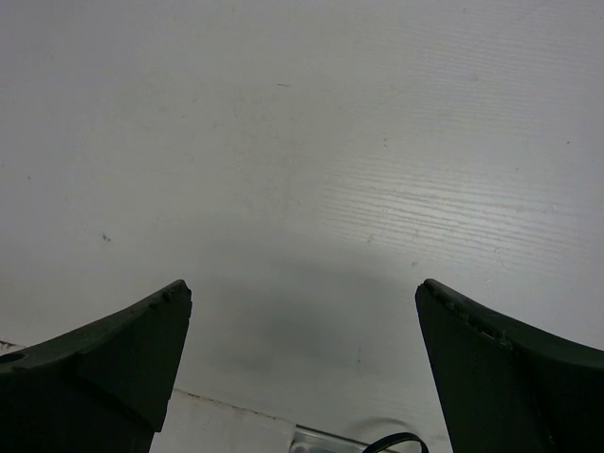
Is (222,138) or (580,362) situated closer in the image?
(580,362)

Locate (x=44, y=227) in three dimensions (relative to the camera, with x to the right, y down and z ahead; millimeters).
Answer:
(-238, 2, 340)

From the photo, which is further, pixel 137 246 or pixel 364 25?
pixel 137 246

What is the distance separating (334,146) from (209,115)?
11.0 centimetres

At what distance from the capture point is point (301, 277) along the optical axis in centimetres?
30.0

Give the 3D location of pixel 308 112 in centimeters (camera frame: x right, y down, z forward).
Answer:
(0.4, -9.2, 30.2)

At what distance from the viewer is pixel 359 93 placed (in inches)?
11.64

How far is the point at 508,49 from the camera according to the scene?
0.279 m

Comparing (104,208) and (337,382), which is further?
(104,208)

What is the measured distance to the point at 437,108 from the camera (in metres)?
0.286

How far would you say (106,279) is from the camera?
1.079ft

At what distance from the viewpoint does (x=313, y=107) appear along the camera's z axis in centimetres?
30.2

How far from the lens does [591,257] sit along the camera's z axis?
266mm

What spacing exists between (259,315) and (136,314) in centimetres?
20.5

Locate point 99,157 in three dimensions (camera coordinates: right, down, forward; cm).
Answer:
(-18.2, -6.1, 33.3)

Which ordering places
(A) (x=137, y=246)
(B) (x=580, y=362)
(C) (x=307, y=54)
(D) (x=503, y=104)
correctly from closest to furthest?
(B) (x=580, y=362), (D) (x=503, y=104), (C) (x=307, y=54), (A) (x=137, y=246)

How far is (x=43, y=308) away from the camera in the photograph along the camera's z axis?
0.339 m

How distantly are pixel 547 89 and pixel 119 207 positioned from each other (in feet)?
1.174

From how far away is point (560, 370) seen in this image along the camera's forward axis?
0.064 m

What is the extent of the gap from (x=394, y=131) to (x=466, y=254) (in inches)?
4.29

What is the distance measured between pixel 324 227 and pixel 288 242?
3.1 cm

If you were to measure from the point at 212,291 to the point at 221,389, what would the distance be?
83 millimetres

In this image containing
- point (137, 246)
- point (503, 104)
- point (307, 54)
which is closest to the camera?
point (503, 104)
